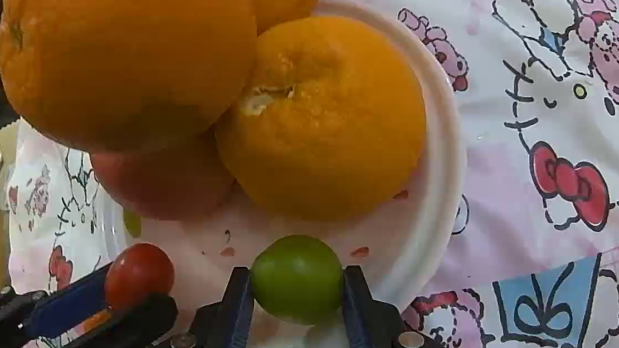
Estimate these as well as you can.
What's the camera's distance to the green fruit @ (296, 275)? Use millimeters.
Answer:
The green fruit @ (296, 275) sits about 109 millimeters away.
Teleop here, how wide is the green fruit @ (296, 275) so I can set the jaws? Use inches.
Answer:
1.2 inches
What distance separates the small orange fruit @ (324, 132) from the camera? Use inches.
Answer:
4.0 inches from the camera.
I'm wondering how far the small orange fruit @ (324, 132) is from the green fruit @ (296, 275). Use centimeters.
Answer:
Estimated: 4.6 centimeters.
